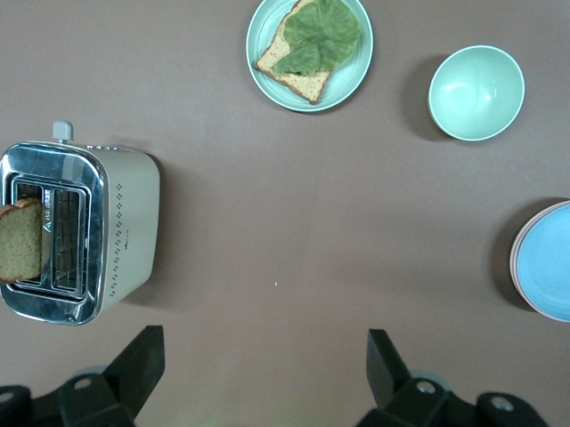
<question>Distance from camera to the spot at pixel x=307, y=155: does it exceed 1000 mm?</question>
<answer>no</answer>
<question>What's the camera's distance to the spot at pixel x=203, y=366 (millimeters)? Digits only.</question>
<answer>667</answer>
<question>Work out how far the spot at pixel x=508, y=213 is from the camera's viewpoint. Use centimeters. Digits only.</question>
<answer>57.3</answer>
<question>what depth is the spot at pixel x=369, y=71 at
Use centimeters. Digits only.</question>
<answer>55.7</answer>
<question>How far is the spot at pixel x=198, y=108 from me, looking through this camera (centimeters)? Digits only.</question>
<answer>58.9</answer>
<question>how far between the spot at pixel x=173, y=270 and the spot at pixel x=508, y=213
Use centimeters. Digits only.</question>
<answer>59.6</answer>
